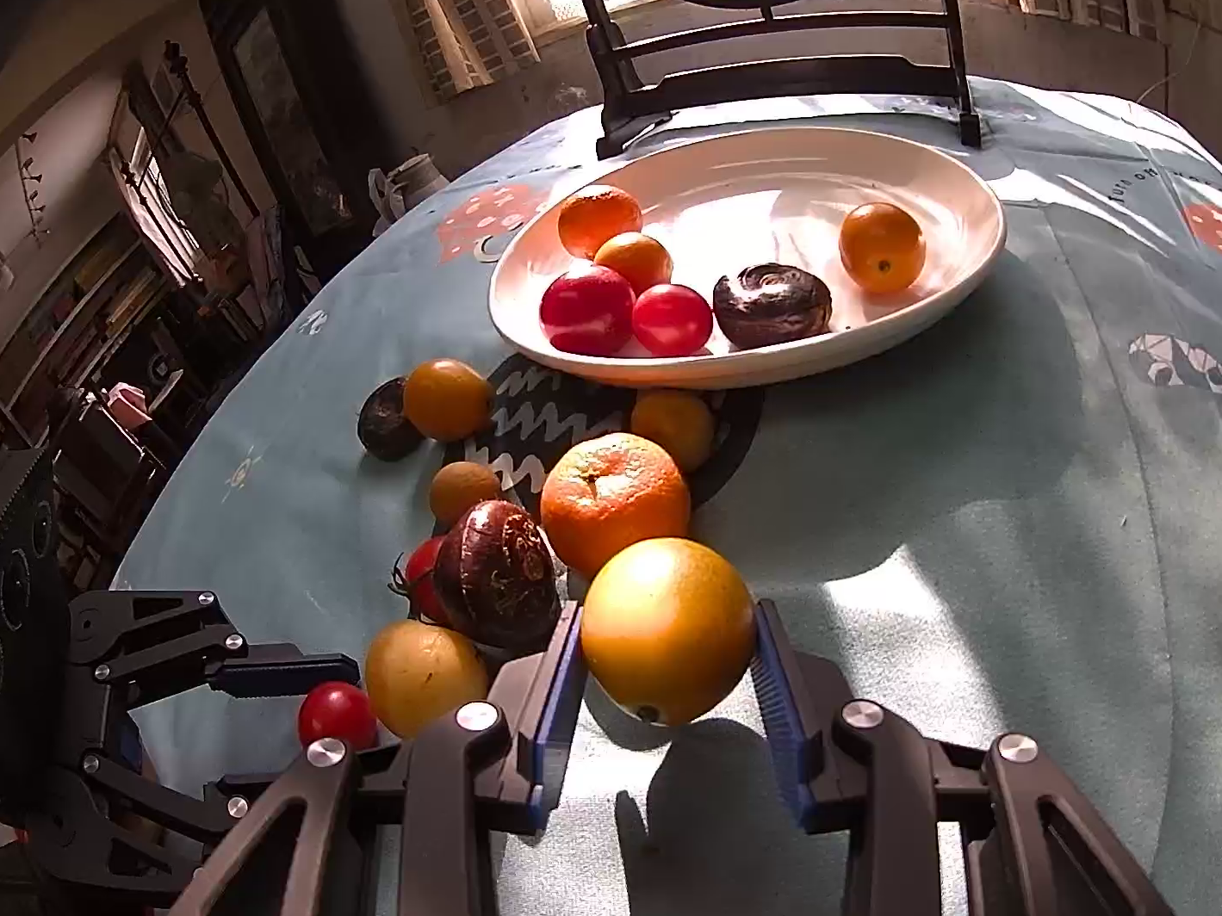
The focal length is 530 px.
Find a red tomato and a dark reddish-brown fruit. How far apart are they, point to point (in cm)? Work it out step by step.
Red tomato: at (672, 322), depth ~ 19.1 cm
Dark reddish-brown fruit: at (495, 574), depth ~ 13.6 cm
Difference across the image ~ 9.7 cm
Depth difference = 19.1 - 13.6 = 5.5 cm
Total distance = sqrt(difference across the image**2 + depth difference**2) = sqrt(9.7**2 + 5.5**2) = 11.2 cm
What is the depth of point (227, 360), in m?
2.49
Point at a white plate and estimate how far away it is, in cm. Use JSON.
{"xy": [729, 201], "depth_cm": 29.5}
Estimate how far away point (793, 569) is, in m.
0.15
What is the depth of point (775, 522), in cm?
15.8
